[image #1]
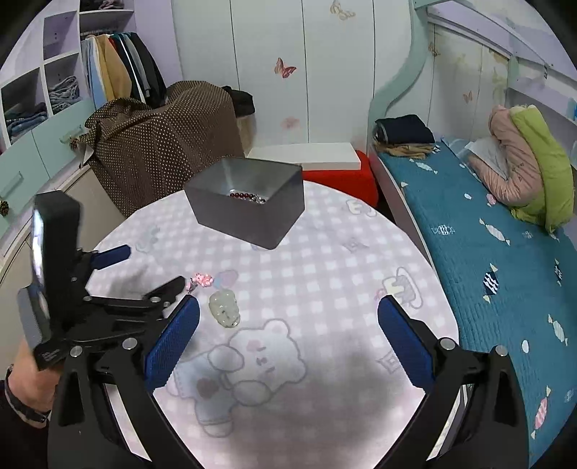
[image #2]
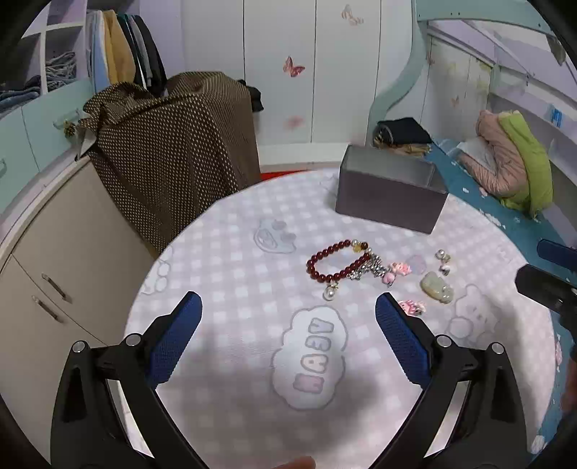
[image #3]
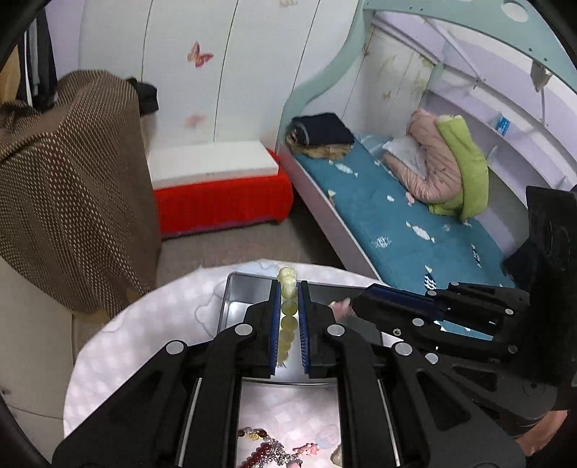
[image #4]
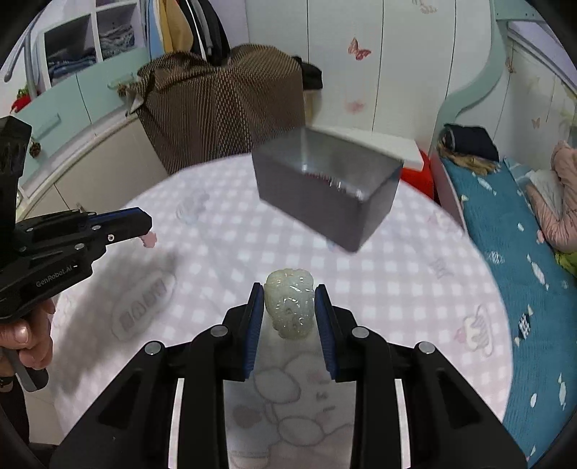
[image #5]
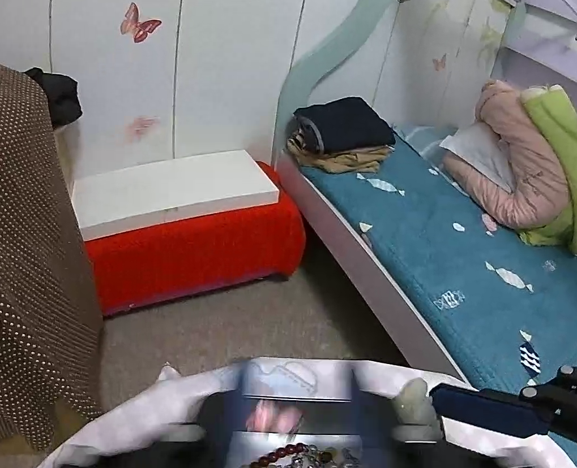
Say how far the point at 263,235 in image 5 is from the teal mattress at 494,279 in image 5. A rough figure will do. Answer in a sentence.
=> The real-world distance between the point at 263,235 in image 5 and the teal mattress at 494,279 in image 5 is approximately 708 millimeters.
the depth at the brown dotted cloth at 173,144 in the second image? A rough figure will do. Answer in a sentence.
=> The z-distance from the camera to the brown dotted cloth at 173,144 in the second image is 533 millimeters.
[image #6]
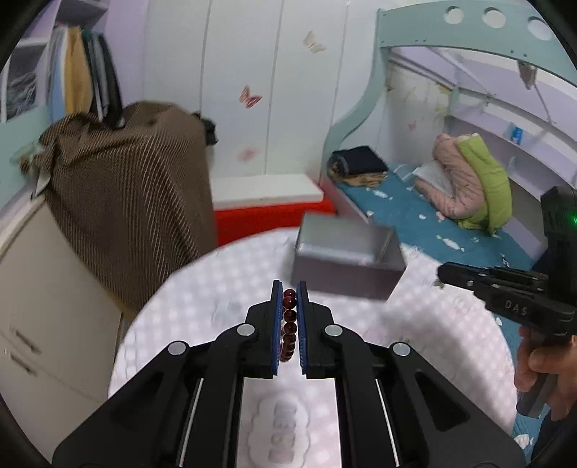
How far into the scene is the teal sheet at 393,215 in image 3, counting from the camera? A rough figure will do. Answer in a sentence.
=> Relative to the camera, the teal sheet at 393,215 in image 3 sits at a depth of 920 millimeters.
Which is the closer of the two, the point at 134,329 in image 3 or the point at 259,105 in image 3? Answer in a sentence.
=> Measured from the camera, the closer of the point at 134,329 in image 3 and the point at 259,105 in image 3 is the point at 134,329 in image 3.
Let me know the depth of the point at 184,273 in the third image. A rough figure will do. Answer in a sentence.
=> The camera is separated from the point at 184,273 in the third image by 968 millimeters.
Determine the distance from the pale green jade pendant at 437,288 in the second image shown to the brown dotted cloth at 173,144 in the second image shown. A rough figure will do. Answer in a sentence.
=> The distance from the pale green jade pendant at 437,288 in the second image shown to the brown dotted cloth at 173,144 in the second image shown is 668 millimeters.
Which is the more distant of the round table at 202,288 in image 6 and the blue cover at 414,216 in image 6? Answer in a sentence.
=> As for the round table at 202,288 in image 6 and the blue cover at 414,216 in image 6, the farther away is the blue cover.
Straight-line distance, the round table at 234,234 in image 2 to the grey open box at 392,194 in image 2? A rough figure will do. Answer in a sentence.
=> Going straight from the round table at 234,234 in image 2 to the grey open box at 392,194 in image 2 covers 200 millimeters.
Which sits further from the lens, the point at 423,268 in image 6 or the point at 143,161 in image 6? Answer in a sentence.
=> Comparing how far the point at 143,161 in image 6 and the point at 423,268 in image 6 are from the camera, the farther is the point at 143,161 in image 6.
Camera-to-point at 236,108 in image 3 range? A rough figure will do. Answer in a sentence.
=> The point at 236,108 in image 3 appears at a camera distance of 1011 millimeters.
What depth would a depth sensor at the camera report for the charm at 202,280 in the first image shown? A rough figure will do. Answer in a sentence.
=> The depth of the charm at 202,280 in the first image shown is 240 millimeters.
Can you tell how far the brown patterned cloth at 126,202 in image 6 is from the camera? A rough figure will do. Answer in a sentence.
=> The brown patterned cloth at 126,202 in image 6 is at a depth of 482 millimeters.
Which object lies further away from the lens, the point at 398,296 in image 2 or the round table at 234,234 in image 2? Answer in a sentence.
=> Of the point at 398,296 in image 2 and the round table at 234,234 in image 2, the one farther from the camera is the round table at 234,234 in image 2.
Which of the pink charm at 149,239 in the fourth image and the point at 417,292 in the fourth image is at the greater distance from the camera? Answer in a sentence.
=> Between the pink charm at 149,239 in the fourth image and the point at 417,292 in the fourth image, the more distant from the lens is the point at 417,292 in the fourth image.
